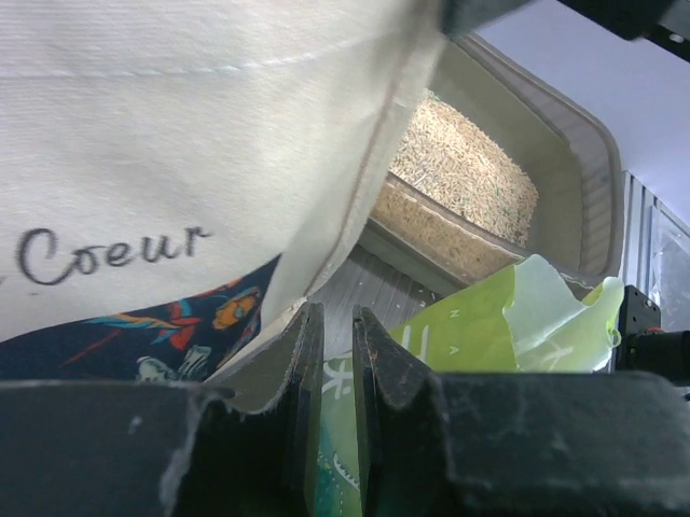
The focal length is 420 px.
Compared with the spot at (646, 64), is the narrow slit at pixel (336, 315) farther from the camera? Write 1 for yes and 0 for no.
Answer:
0
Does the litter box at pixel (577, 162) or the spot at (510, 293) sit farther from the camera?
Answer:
The litter box at pixel (577, 162).
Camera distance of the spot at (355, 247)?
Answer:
Approx. 38 centimetres.
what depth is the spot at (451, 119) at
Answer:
Approx. 49 centimetres.
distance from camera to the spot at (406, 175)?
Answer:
Approx. 41 centimetres.
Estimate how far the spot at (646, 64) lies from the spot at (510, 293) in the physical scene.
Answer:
Approx. 57 centimetres.
